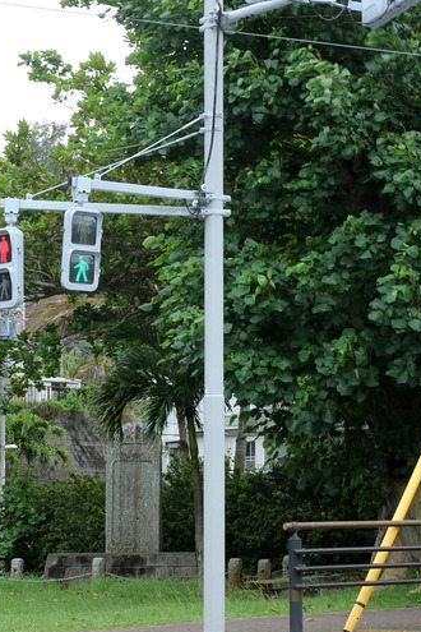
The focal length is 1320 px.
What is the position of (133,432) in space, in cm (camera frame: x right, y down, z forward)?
(-158, 237, 2701)

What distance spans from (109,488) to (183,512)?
2010 millimetres

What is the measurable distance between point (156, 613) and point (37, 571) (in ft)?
47.7

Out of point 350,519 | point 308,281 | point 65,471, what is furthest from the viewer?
point 65,471

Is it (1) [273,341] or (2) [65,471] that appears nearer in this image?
(1) [273,341]

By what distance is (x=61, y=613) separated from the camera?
17.4 m

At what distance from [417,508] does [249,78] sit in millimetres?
6707

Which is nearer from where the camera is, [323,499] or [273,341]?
[273,341]

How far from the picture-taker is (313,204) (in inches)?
696

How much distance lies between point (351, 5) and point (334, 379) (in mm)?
5702

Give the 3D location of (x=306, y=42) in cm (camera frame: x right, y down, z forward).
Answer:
(126, -355, 1707)

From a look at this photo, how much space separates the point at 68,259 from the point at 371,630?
5.02m

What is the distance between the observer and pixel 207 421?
43.0 feet

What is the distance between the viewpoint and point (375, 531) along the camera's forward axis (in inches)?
928

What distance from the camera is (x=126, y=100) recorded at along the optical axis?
1969cm

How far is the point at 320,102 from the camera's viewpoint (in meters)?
15.5

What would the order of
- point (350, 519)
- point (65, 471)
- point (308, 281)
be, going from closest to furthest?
point (308, 281), point (350, 519), point (65, 471)

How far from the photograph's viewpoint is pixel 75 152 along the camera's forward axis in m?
24.3

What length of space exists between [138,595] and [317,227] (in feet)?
22.6

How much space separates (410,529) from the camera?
19.4 metres

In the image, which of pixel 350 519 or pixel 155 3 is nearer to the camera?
pixel 155 3

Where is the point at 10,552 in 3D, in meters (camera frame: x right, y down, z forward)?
(-4.57, 5.40, 30.25)

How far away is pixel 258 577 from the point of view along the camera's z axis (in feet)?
75.0
